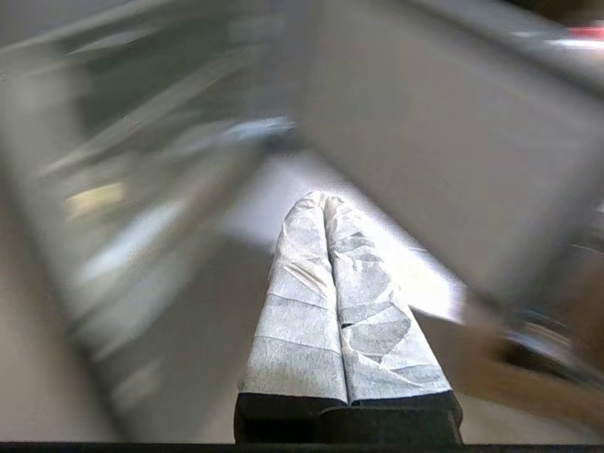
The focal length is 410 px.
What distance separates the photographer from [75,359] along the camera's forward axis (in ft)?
1.846

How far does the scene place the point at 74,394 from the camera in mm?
598

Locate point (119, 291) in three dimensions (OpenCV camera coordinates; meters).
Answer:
(-0.257, 0.091, 0.561)

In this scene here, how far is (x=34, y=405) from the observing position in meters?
0.540

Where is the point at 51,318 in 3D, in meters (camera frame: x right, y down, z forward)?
(-0.308, 0.113, 0.486)

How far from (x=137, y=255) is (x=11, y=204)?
20.2 centimetres

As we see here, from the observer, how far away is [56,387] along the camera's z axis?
21.90 inches

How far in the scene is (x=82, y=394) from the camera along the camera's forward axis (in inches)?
24.20

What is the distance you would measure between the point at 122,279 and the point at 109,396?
25.8 centimetres

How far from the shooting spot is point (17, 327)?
1.475 ft

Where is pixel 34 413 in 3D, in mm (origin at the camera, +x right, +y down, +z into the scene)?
(-373, 260, 548)

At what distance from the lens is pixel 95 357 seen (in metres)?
0.597

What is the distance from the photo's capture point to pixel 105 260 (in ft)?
1.682

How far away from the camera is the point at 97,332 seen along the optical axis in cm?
56.9
